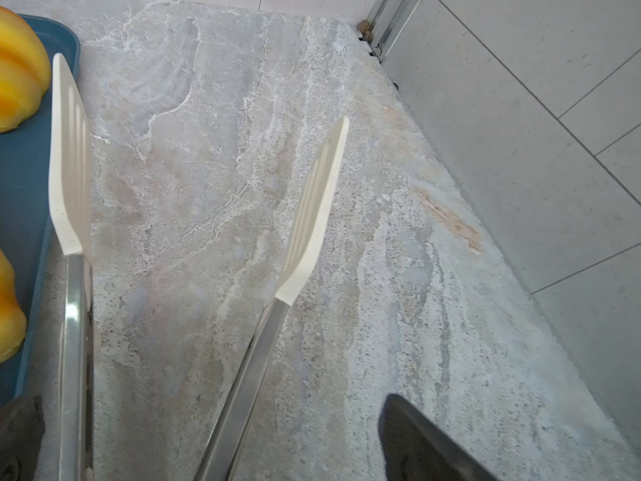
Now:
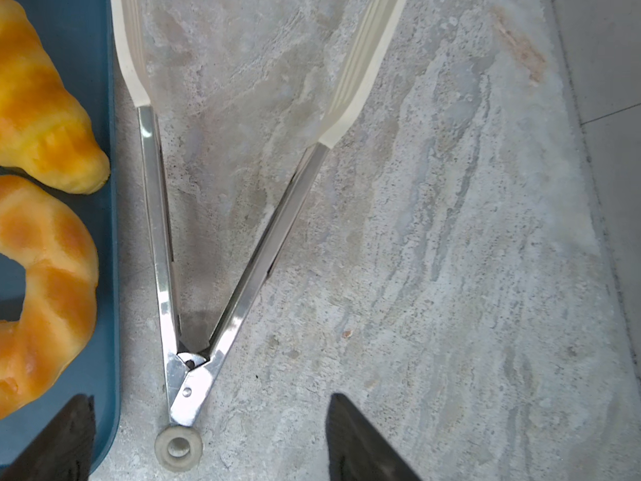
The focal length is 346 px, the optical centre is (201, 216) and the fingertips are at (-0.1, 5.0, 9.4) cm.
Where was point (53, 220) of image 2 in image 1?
out of view
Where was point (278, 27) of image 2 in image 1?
[227, 194]
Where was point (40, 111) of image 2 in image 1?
out of view
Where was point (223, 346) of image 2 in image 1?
out of view
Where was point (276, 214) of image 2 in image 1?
[233, 391]
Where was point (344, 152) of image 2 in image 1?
[307, 316]
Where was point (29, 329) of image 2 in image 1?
out of view
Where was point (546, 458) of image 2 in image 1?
out of view
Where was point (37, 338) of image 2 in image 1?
out of view
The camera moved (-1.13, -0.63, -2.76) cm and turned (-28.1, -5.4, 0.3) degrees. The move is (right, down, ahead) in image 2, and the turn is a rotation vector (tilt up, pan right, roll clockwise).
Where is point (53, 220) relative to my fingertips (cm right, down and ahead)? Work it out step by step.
In image 1: out of view, so can't triangulate
Estimated depth ≈ 16.6 cm
Right of the camera = (x - centre x) * depth / focal length = (53 - 201) * 16.6 / 346 = -7.1 cm
Down from the camera = (y - centre y) * depth / focal length = (220 - 216) * 16.6 / 346 = 0.2 cm
Offset = (right, down, depth) - fingertips = (-7.1, 0.2, 16.6) - (-0.1, 5.0, 9.4) = (-7.0, -4.8, 7.2) cm
Between the fingers? no
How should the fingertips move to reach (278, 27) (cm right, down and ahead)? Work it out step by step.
In image 1: (227, 194)
Lens distortion: small, but non-square pixels can throw off triangulation
Estimated depth ≈ 21.9 cm
Right of the camera ≈ 4.9 cm
Down from the camera ≈ -11.3 cm
Offset = (right, down, depth) - fingertips = (4.9, -11.3, 21.9) - (-0.1, 5.0, 9.4) = (5.0, -16.3, 12.5) cm
Between the fingers? no
